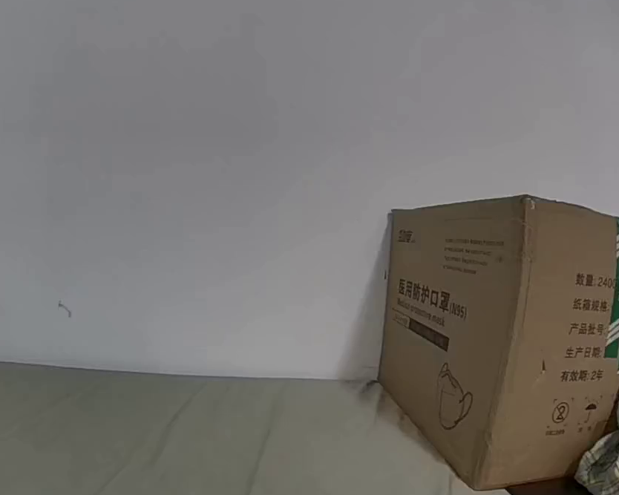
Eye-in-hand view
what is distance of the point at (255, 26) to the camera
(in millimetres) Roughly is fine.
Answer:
About 1121mm.
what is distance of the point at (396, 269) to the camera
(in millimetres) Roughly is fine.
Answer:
About 1150mm.
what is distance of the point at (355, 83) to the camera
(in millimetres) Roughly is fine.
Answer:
About 1175mm.
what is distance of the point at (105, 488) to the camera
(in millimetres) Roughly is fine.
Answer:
About 512mm.
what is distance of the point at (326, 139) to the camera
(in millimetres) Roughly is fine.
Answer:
About 1167mm.
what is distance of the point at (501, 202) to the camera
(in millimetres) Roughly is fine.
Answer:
About 674mm.
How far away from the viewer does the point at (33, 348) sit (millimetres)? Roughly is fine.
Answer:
About 1032mm.
